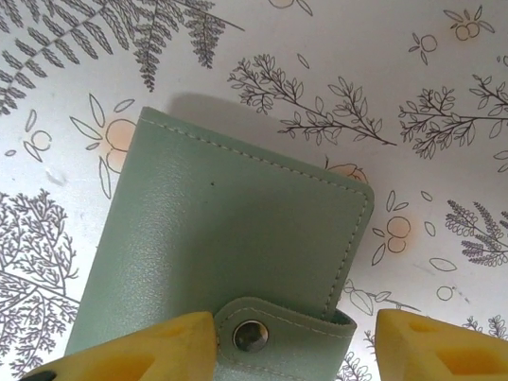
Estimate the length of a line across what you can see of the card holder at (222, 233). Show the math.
Actual size ≈ 8.2 cm
Opposite edges: (102, 233), (353, 321)
Size in the image = √((353 − 102)² + (321 − 233)²) = 266 px
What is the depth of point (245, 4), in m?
0.12
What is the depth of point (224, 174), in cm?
10.2
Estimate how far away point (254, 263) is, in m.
0.11
